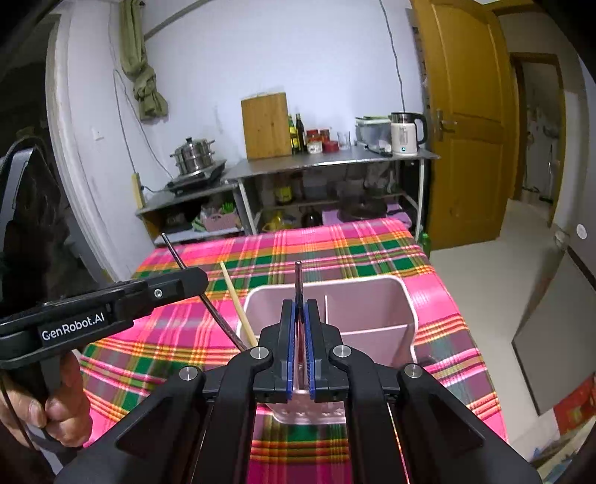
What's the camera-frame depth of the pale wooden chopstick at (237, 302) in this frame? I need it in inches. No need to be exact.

That's 7 inches.

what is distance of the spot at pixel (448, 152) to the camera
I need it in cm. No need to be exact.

It's about 107 centimetres away.

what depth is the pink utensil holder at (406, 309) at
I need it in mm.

Estimated at 180 millimetres.

